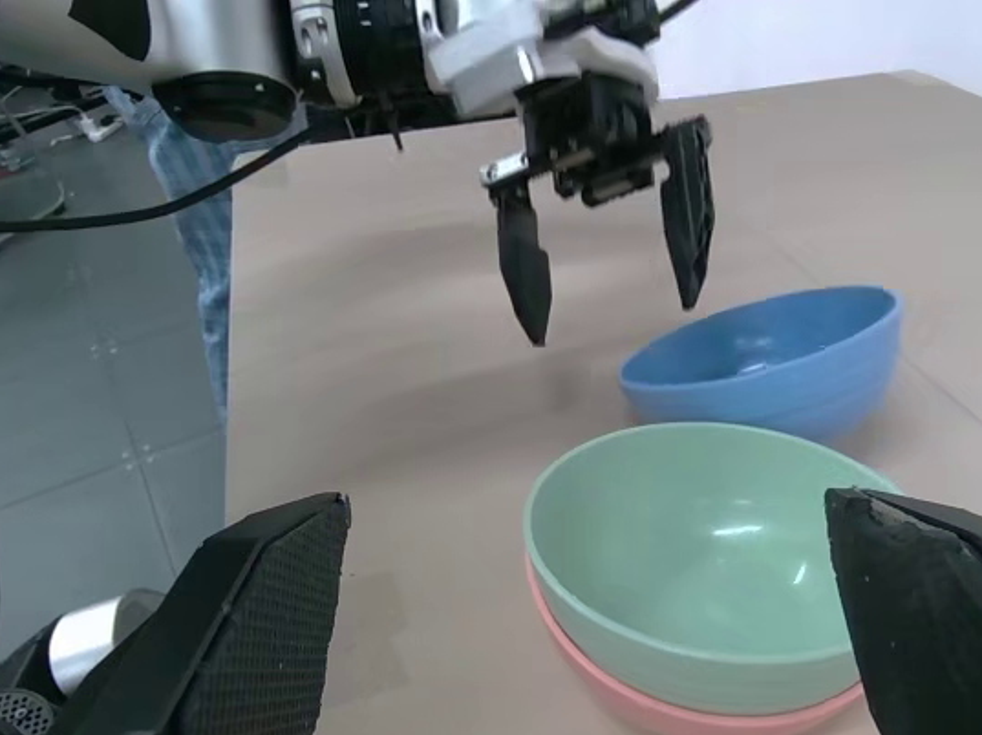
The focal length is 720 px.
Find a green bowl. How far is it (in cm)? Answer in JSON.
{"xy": [675, 540], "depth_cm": 30.0}
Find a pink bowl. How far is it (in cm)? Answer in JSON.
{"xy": [684, 726], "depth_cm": 22.1}
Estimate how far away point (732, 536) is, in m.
0.301
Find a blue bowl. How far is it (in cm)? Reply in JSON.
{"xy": [798, 362], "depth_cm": 30.3}
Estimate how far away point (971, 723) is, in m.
0.068
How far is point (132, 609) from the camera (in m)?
0.423
